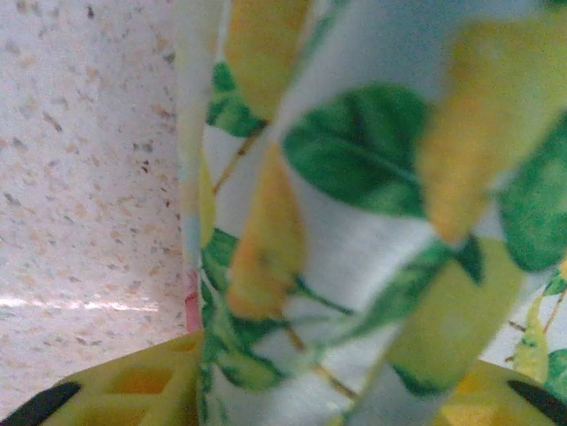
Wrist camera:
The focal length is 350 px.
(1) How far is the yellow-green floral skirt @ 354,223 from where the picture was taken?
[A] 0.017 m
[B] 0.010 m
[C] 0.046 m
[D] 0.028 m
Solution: [C]
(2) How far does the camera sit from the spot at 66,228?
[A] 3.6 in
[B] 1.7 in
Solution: [A]
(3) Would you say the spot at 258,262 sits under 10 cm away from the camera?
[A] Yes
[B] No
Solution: [A]
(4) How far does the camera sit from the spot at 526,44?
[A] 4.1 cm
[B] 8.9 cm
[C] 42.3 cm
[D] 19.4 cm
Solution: [A]
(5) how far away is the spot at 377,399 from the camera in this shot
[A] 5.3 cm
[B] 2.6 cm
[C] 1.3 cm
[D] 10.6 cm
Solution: [A]
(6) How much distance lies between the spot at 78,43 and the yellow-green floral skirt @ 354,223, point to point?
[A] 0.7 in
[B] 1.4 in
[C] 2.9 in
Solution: [C]
